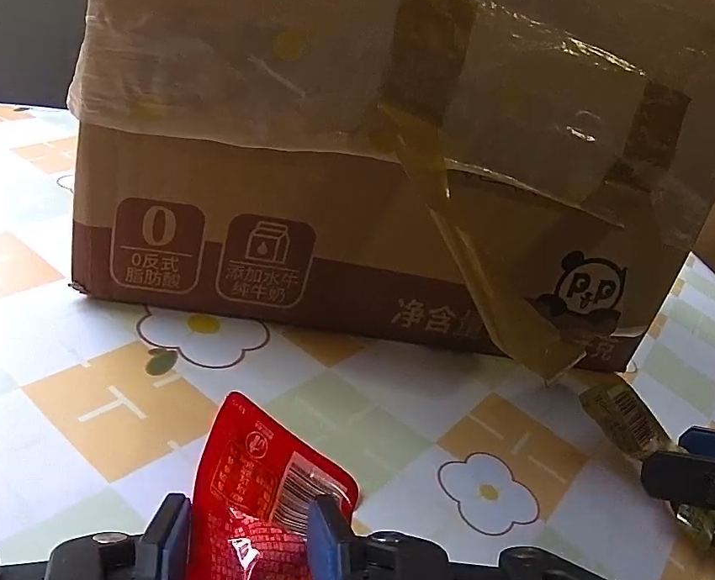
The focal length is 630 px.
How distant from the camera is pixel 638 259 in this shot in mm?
268

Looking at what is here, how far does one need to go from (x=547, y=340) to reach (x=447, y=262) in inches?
2.18

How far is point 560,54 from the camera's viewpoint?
20.8 cm

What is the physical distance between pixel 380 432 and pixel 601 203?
0.429 feet

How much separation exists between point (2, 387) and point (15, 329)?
0.111ft

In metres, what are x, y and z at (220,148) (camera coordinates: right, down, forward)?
(-0.047, -0.051, 0.215)

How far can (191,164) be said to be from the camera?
216mm

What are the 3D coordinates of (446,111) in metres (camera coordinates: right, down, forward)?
(0.032, -0.062, 0.213)

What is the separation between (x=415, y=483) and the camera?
22.6 centimetres

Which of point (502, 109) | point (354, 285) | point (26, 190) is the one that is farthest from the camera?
point (26, 190)

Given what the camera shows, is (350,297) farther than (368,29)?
Yes

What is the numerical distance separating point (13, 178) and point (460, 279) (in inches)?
9.87

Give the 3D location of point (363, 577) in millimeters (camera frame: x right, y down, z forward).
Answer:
(2, 48, 99)

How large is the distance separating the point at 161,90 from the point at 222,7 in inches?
1.35

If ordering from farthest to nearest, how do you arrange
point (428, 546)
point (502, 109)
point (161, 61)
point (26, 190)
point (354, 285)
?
point (26, 190)
point (354, 285)
point (502, 109)
point (161, 61)
point (428, 546)

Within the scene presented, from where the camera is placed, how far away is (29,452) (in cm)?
17.8

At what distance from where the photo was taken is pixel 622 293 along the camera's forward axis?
27.7 cm

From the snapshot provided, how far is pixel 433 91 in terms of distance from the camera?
0.21m

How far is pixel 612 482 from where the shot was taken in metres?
0.26

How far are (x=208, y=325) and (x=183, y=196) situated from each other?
0.06 metres

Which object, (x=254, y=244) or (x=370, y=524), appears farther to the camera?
(x=254, y=244)

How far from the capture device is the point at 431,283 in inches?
10.64
